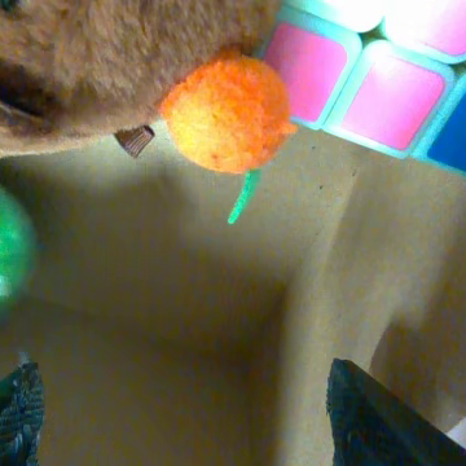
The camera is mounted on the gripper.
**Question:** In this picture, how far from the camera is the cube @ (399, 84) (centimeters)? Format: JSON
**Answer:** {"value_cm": 7.9}

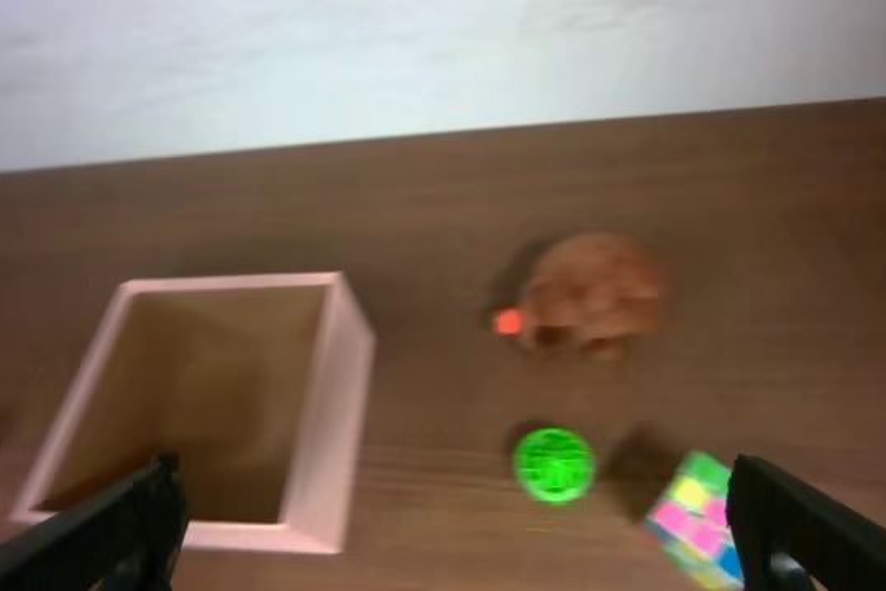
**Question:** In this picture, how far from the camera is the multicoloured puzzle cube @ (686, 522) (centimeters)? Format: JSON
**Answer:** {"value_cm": 32.1}

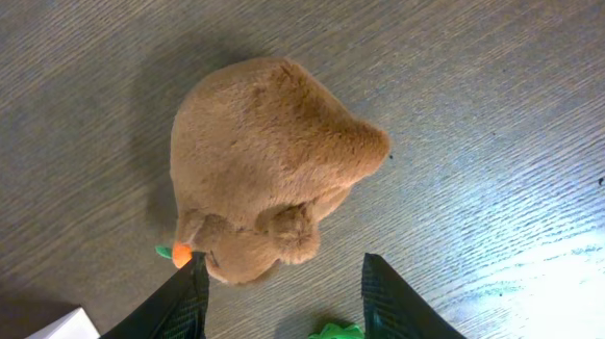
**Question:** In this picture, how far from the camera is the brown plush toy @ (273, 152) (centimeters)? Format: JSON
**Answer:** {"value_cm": 13.4}

